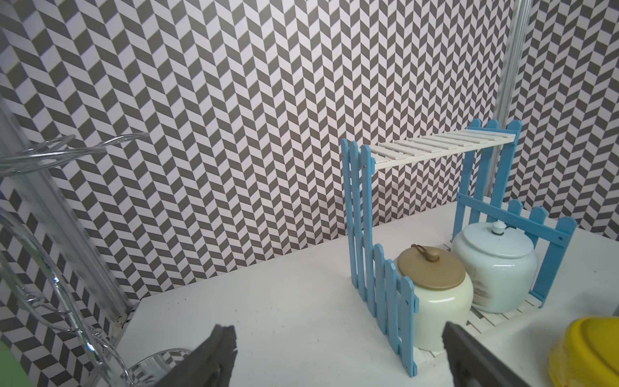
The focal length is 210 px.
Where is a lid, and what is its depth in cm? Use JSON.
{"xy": [435, 269], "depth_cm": 33.3}
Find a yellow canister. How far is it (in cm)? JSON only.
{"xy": [579, 351], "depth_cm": 25.1}
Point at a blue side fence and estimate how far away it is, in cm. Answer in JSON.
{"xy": [379, 282], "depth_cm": 34.1}
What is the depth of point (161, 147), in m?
0.462
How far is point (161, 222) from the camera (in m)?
0.507
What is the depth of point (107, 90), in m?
0.404
